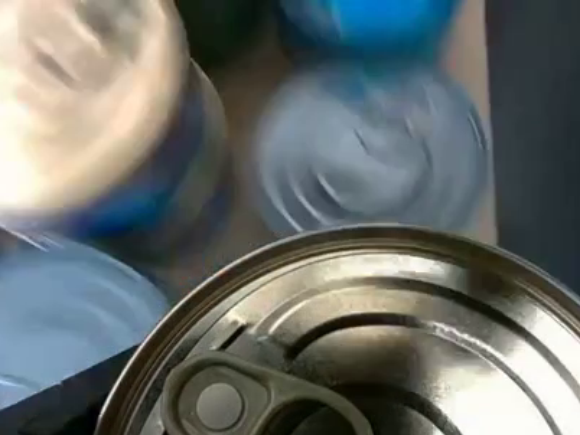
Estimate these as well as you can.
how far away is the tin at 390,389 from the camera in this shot Roughly 77 mm
